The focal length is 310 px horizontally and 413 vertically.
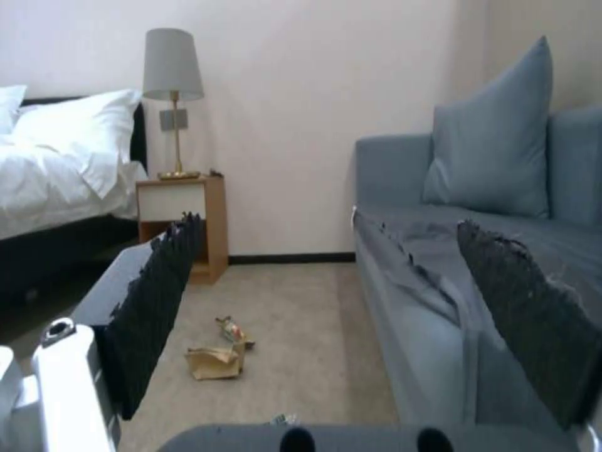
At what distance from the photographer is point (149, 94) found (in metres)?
1.64

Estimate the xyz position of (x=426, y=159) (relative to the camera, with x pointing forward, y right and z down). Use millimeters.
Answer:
(1688, 694, -283)

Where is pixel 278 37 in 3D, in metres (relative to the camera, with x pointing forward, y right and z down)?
(1.847, -0.139, -0.862)

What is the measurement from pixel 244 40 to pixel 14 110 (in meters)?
1.41

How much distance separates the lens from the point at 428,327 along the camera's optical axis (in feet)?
1.54

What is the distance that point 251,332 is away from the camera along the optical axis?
3.931 feet

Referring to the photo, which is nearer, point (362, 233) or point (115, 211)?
point (362, 233)

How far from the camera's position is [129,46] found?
75.31 inches

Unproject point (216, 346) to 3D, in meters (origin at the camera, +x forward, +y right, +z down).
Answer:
(1.109, -0.312, 0.327)

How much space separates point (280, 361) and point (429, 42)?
1613 mm

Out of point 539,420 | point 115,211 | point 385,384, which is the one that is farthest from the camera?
point 115,211

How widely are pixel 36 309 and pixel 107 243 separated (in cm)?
36.1

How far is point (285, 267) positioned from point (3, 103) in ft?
5.98

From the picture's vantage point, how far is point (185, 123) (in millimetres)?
1953

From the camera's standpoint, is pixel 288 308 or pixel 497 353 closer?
pixel 497 353

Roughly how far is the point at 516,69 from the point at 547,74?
0.335ft

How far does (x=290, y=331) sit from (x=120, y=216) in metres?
1.02

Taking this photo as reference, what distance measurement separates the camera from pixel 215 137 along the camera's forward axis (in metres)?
1.95

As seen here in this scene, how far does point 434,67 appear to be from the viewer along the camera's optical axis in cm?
180.5

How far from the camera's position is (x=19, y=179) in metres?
1.05

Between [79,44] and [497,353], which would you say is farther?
[79,44]

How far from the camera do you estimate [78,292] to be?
1598 mm

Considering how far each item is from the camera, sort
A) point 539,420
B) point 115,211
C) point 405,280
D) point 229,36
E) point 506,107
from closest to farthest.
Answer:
point 539,420 < point 405,280 < point 506,107 < point 115,211 < point 229,36
